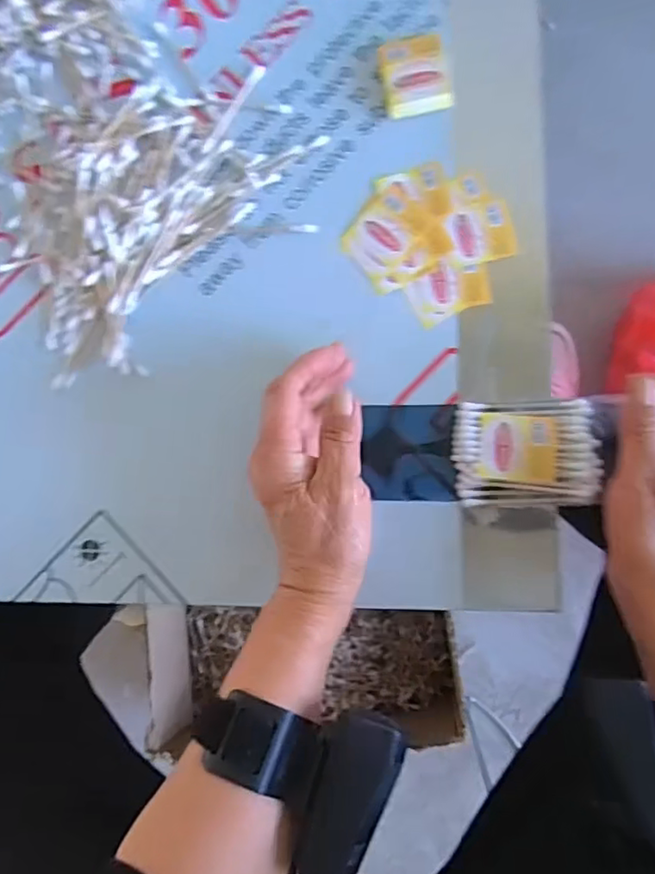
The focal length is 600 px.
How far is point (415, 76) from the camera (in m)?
0.386
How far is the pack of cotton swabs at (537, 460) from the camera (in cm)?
35.9
